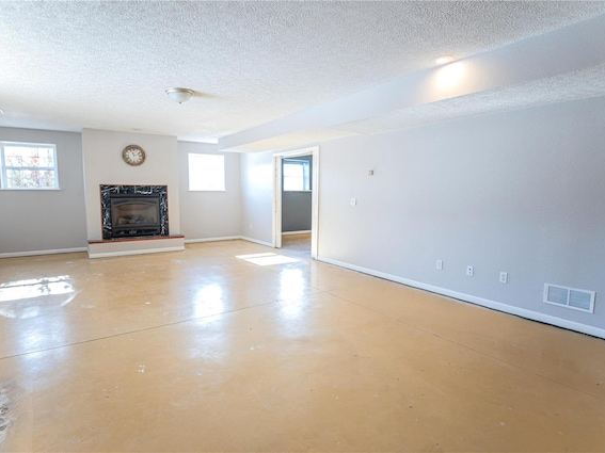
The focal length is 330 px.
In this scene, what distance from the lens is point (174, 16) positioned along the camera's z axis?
2.16 metres

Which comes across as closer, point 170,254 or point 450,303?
point 450,303

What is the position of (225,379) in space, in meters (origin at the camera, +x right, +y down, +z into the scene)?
(-0.52, 1.04, 2.25)

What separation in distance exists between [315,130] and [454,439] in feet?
12.8

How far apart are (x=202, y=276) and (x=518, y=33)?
14.8 ft

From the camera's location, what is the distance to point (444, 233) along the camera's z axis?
4048 millimetres

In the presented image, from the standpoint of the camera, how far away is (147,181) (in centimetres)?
671

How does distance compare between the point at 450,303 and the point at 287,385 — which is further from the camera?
the point at 450,303

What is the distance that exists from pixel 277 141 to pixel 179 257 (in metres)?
2.85

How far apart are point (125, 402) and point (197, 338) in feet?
2.91

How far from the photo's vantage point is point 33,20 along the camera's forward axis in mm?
2212

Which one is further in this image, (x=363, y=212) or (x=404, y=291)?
(x=363, y=212)

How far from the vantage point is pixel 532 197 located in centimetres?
326

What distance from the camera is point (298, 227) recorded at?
31.4 ft

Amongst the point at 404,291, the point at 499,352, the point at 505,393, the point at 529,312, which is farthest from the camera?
the point at 404,291

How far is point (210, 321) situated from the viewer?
10.7 ft

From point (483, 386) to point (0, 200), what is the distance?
788cm

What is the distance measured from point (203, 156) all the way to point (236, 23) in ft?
20.1

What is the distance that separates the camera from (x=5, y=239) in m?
6.16

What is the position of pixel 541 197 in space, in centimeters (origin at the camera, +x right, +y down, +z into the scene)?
(232, -28, 321)

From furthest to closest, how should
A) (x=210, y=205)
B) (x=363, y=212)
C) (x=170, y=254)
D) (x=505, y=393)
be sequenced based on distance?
(x=210, y=205)
(x=170, y=254)
(x=363, y=212)
(x=505, y=393)

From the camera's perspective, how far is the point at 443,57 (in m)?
2.74

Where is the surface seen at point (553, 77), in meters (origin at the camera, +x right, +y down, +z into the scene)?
(1.78, -1.06, 2.34)
